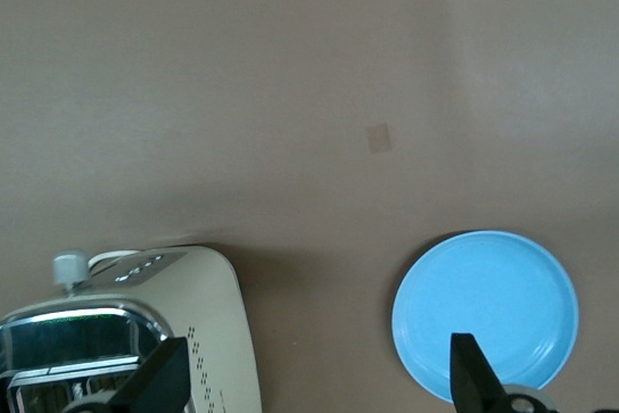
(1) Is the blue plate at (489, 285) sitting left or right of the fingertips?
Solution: Right!
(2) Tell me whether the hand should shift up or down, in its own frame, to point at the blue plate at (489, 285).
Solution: Move down.
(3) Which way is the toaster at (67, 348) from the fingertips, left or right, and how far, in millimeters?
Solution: I'd say 193 millimeters to the left.
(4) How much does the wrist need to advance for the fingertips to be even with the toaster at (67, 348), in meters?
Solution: Approx. 0.143 meters.
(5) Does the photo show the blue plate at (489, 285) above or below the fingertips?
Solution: In the photo, the blue plate at (489, 285) is above the fingertips.
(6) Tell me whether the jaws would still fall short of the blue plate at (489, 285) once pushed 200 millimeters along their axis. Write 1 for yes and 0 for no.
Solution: 1
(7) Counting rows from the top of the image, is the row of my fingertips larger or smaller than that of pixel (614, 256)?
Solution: The row number is larger for the fingertips.
